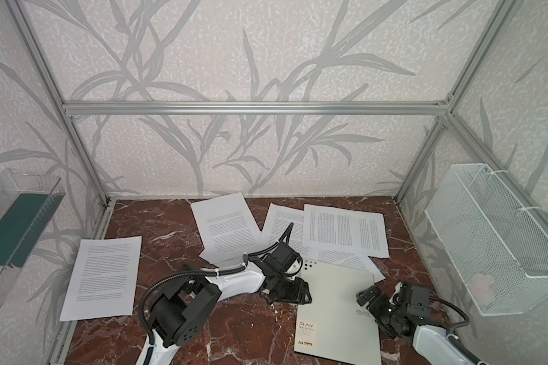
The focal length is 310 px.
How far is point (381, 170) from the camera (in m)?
1.192
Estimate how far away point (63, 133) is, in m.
0.998
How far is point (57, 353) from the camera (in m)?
0.880
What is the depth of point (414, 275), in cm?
102.2
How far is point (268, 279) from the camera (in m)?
0.734
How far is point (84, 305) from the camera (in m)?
0.954
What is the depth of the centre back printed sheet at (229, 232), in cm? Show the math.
Edge pixels: (201, 239), (257, 226)
Actual size ≈ 21.3 cm
Apparent size = √((257 − 201)² + (239 − 226)²) = 57 px
Depth = focal length × actual size ÷ apparent size = 310 × 21.3 ÷ 57 = 115.8 cm
